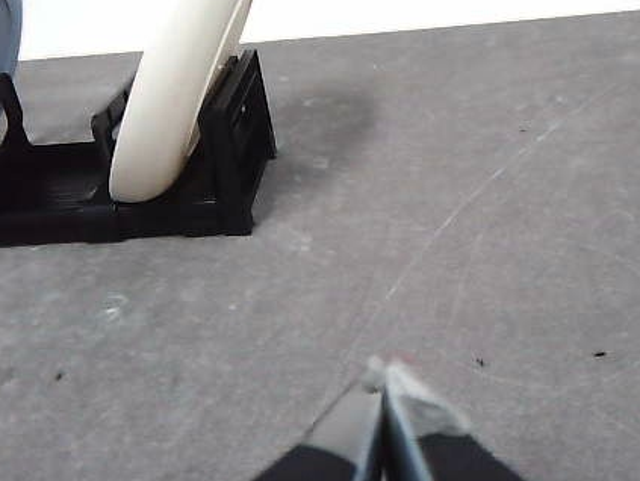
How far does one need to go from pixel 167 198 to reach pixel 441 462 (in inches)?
13.92

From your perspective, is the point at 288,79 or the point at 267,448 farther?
the point at 288,79

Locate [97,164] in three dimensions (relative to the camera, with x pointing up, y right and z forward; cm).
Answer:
(5.6, -16.2, 52.1)

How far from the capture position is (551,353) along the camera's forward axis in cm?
29.7

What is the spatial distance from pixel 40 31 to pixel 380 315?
633 millimetres

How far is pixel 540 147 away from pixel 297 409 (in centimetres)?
27.7

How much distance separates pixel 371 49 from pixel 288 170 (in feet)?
0.881

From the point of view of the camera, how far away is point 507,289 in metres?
0.340

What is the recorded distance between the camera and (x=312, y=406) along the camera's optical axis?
0.963 ft

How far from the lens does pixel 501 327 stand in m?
0.317

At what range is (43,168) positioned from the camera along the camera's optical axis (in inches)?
20.62

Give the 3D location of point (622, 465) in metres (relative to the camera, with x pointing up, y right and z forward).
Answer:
(-0.083, 0.112, 0.243)

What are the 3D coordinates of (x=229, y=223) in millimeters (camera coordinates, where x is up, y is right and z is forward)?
(10, -55, 420)

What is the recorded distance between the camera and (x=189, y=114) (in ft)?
1.184

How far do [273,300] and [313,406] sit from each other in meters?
0.082

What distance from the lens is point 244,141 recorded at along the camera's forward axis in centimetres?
42.5

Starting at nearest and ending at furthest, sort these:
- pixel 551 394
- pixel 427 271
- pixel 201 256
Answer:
1. pixel 551 394
2. pixel 427 271
3. pixel 201 256

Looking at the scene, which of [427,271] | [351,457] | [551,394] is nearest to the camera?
[351,457]

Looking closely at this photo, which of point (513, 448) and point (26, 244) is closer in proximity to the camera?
point (513, 448)

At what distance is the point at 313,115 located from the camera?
56.9cm

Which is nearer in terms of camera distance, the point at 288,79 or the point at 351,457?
the point at 351,457

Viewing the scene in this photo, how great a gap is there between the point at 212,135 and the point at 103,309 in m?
0.110

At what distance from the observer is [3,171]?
1.643ft
